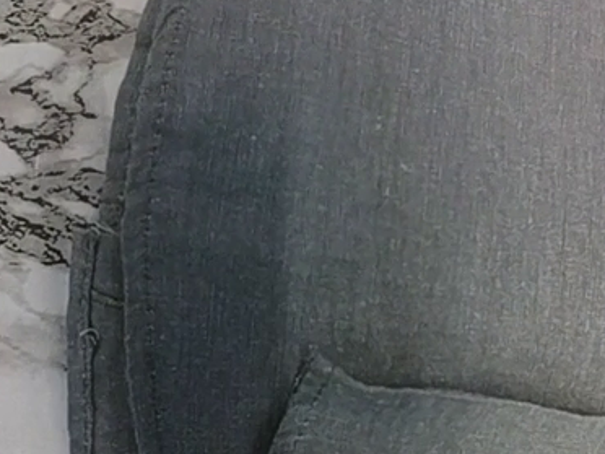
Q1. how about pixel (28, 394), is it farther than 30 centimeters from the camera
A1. Nope.

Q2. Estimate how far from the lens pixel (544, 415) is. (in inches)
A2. That's 4.6 inches.

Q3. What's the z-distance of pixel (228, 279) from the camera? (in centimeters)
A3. 11.4 centimeters or so.

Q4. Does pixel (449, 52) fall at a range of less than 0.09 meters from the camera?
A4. Nope.

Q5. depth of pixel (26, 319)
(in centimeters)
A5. 11.4 centimeters.

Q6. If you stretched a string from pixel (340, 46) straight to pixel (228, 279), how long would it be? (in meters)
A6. Estimated: 0.056 meters.

